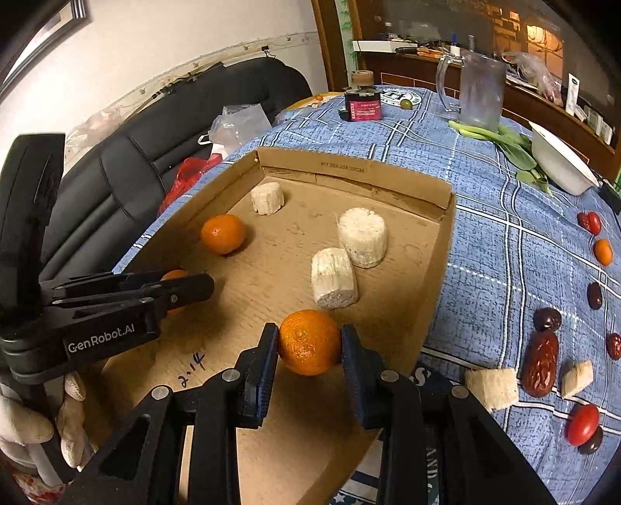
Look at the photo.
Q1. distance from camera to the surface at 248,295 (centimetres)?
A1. 16.6 cm

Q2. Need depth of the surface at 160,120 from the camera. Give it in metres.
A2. 0.709 m

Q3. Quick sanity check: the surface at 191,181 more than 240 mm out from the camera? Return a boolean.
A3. true

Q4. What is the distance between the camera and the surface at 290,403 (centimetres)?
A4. 11.9 cm

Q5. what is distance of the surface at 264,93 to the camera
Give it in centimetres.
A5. 90.0 cm

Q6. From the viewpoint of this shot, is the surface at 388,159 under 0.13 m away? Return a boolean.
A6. false

